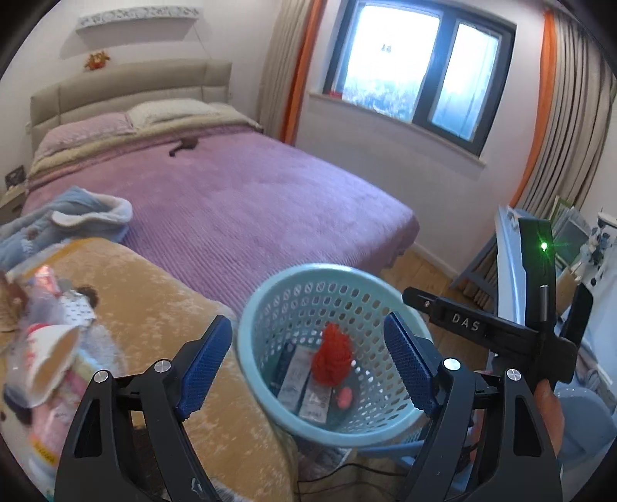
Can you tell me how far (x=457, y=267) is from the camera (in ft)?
5.259

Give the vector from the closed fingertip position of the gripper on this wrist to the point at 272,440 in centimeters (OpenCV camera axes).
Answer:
(-3.2, 12.5, 2.8)

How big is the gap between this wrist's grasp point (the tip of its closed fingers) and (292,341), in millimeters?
323

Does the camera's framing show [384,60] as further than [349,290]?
Yes

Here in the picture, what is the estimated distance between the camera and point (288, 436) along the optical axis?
173 mm

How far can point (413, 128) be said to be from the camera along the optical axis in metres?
1.450

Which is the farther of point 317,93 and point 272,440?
point 317,93

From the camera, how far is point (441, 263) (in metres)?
1.685

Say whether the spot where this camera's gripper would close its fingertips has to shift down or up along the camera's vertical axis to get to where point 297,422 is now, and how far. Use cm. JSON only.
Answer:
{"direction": "down", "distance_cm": 11.9}

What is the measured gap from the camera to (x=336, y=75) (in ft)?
5.655

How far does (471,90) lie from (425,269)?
145.0 cm

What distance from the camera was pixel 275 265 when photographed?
591 mm

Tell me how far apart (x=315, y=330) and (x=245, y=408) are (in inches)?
10.65

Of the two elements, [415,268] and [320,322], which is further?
[415,268]

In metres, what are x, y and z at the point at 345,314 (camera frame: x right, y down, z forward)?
(0.063, 0.105, 0.411)

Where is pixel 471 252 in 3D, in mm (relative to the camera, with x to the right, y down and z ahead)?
(1210, -20, 1489)

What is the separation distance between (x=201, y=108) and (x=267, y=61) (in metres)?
1.176

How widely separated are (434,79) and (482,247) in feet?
4.264

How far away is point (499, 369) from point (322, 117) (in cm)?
221.2

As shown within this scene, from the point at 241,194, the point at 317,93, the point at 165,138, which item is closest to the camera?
the point at 241,194

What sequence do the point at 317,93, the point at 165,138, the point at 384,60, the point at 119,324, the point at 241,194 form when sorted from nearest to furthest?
the point at 119,324 < the point at 241,194 < the point at 165,138 < the point at 384,60 < the point at 317,93

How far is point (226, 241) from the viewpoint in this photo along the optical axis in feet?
2.015

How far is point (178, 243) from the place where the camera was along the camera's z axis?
56.3 cm

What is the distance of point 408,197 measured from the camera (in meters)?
1.694

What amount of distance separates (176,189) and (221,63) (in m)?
1.734

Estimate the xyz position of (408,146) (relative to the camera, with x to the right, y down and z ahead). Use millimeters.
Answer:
(733, -814, 1533)

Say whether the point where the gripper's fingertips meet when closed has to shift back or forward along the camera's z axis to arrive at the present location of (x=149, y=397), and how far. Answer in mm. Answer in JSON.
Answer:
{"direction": "back", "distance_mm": 77}
